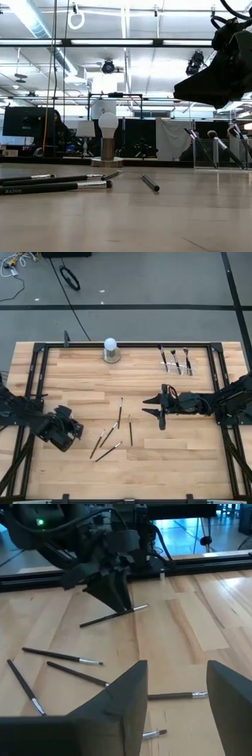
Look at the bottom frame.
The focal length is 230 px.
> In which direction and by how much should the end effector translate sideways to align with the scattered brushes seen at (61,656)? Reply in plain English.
In the left-right direction, the scattered brushes seen at (61,656) is displaced from the claw by 152 millimeters left.
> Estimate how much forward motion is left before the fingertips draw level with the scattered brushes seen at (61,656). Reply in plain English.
The forward offset of the scattered brushes seen at (61,656) from the gripper's fingertips along the gripper's axis is 200 millimeters.
